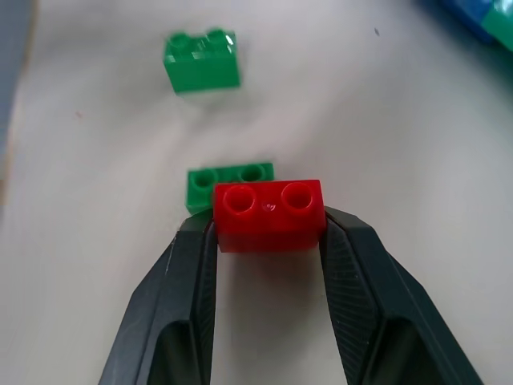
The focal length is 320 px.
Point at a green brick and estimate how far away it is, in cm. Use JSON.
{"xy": [498, 23], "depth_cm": 13.4}
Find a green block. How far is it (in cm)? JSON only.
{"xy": [200, 63], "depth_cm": 13.9}
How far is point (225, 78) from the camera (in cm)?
14.7
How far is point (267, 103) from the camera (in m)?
0.145
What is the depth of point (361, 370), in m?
0.066
